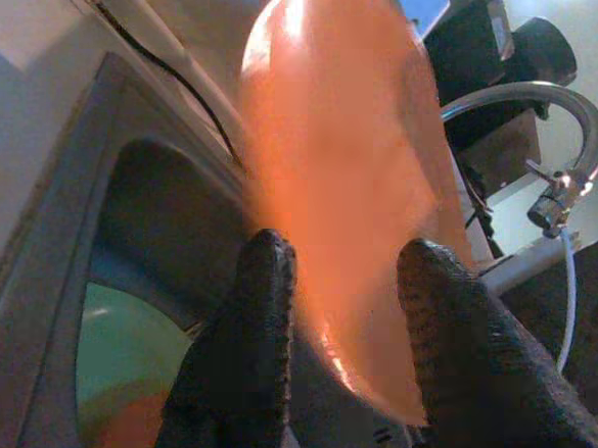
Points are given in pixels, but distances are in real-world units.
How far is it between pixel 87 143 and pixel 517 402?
26.5 centimetres

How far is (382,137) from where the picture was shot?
23.9 cm

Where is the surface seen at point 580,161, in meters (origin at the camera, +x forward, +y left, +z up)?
(0.343, -0.239, 0.053)

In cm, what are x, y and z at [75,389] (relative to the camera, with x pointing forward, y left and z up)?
(15.2, 8.2, -6.1)

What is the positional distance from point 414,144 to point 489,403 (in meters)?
0.23

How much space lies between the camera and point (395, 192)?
0.769 ft

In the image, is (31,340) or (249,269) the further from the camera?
(31,340)

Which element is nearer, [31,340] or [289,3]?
[31,340]

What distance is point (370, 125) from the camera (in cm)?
22.8

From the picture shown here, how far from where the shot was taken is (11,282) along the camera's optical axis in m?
0.15

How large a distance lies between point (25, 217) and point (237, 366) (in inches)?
6.24

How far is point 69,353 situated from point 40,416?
0.087 ft

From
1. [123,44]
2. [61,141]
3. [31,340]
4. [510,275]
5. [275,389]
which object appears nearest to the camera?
[275,389]

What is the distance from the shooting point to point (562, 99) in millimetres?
403

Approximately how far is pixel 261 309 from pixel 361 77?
0.19m

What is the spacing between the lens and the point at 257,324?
0.07 meters

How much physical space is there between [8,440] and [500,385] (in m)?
0.14

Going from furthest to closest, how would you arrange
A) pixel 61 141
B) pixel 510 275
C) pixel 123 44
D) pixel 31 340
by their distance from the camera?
pixel 510 275 > pixel 123 44 > pixel 61 141 > pixel 31 340

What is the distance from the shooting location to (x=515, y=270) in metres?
0.61

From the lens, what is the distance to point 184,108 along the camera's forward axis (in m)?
0.44

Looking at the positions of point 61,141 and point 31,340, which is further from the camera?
point 61,141

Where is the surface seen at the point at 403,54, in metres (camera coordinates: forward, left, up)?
(0.271, -0.068, 0.111)

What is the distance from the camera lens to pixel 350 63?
22.0 cm
